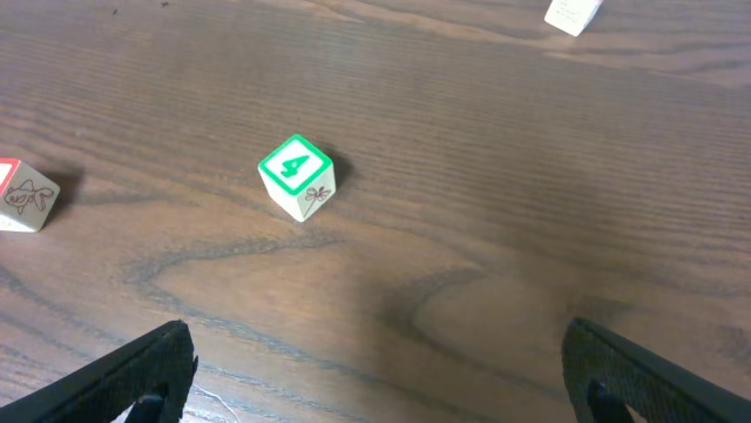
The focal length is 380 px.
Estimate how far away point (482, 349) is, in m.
0.19
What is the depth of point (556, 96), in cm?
26.5
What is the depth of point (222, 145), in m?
0.24
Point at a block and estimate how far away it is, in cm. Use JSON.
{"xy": [296, 169], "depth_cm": 19.9}
